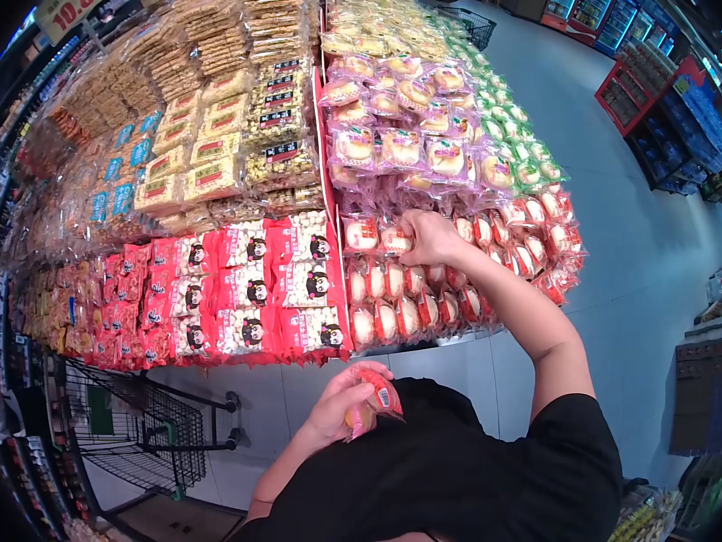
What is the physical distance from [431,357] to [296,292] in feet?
4.405

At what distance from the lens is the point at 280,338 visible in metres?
0.431

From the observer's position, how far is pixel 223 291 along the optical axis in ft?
1.405

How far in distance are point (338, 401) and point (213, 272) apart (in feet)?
0.969

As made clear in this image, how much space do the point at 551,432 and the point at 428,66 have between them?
0.600 metres

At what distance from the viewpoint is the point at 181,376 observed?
4.538 feet

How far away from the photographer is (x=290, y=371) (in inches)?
57.53

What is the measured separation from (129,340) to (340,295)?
1.501ft

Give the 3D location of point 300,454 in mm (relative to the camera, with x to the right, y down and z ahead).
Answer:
(-91, 267, 334)

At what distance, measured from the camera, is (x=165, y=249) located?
18.34 inches

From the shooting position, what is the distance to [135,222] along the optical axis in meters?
0.378

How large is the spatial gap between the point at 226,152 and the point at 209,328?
0.287 metres

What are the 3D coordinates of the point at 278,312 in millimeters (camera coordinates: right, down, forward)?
(-133, 68, 432)

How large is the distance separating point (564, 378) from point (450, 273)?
0.994 feet

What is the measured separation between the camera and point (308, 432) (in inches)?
13.22

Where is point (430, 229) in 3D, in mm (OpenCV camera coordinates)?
(110, -65, 423)

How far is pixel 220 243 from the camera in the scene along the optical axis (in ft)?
1.502

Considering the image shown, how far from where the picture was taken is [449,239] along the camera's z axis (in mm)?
414
